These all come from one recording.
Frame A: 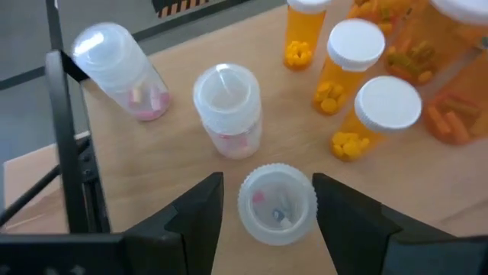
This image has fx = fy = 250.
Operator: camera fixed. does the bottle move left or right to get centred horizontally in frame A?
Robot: left
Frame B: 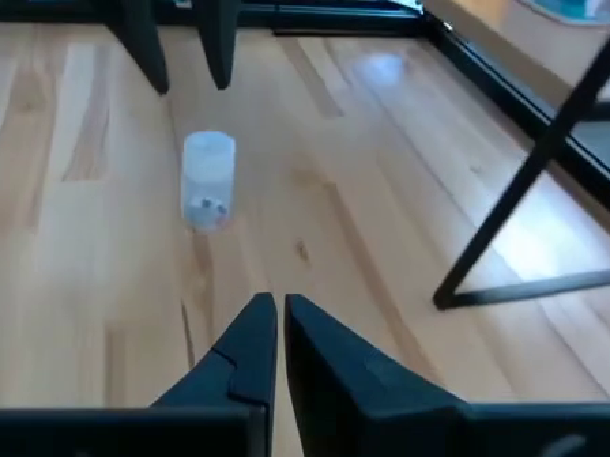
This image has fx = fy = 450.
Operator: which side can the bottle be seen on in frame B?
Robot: left
